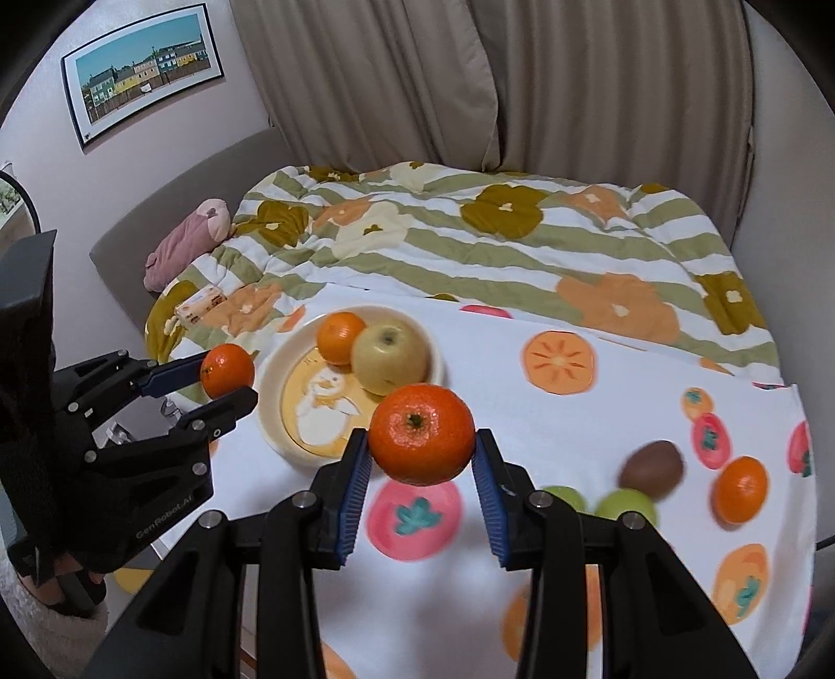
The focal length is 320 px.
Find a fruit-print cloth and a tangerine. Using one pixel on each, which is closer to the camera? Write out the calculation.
Fruit-print cloth: at (427, 613), depth ≈ 18.4 cm
Tangerine: at (421, 430), depth ≈ 10.4 cm
Comparison: 10.4 < 18.4
Closer: tangerine
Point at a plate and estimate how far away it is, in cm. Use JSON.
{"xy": [311, 404], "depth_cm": 32.2}
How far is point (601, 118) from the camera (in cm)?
77.1
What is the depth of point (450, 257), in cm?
77.5
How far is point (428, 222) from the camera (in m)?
0.87
